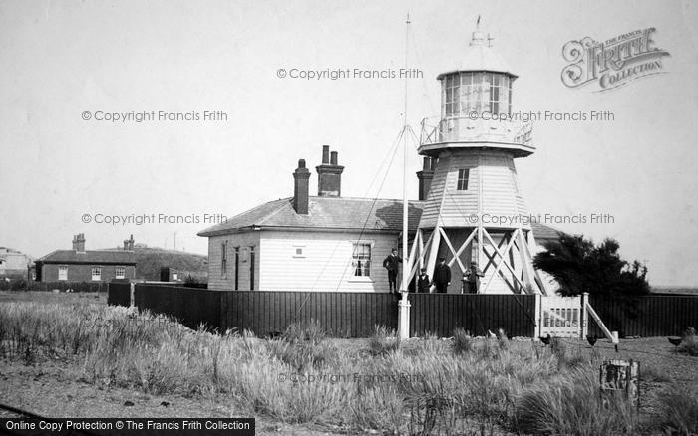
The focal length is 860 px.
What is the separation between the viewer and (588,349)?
840 inches

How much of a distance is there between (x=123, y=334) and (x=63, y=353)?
4.23ft

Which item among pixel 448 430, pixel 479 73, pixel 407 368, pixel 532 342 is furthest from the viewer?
pixel 479 73

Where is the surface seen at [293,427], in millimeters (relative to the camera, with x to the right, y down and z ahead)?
(-754, 2859, 11664)

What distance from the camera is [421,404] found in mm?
13312

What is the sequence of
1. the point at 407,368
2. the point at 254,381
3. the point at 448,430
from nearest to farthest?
the point at 448,430 → the point at 254,381 → the point at 407,368

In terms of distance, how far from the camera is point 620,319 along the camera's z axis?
2625cm

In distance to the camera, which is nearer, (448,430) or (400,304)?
(448,430)

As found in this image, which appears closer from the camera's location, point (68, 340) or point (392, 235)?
point (68, 340)

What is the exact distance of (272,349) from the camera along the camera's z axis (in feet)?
59.1

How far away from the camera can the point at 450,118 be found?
2883 cm

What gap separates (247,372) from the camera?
44.9ft

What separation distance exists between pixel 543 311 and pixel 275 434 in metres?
15.5

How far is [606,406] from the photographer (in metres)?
11.8

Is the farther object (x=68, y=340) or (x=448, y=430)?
(x=68, y=340)

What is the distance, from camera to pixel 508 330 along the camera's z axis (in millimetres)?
24797

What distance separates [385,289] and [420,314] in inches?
359

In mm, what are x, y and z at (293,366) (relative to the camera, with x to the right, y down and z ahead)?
(-1054, 2839, 16312)

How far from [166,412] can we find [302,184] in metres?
21.3

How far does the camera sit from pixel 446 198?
29641 mm

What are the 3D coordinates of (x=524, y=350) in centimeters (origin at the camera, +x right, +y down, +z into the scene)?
(406, 307, 1973)

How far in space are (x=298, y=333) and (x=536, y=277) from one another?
11.0 meters

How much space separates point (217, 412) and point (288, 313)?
1126 cm
